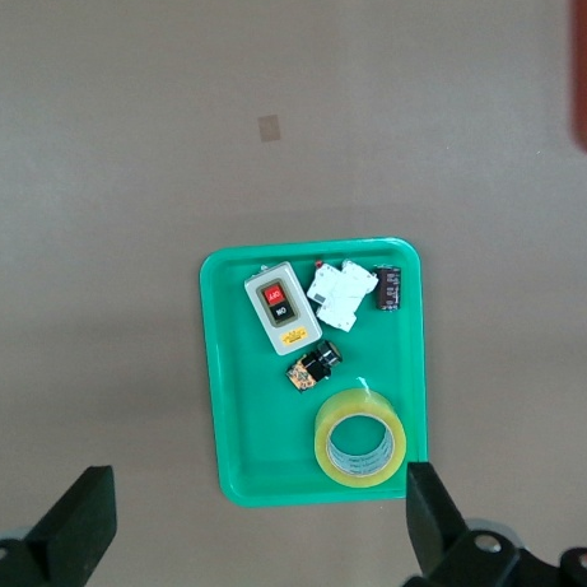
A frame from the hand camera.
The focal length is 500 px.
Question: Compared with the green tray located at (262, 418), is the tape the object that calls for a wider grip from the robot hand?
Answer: no

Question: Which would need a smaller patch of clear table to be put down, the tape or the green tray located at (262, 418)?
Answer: the tape

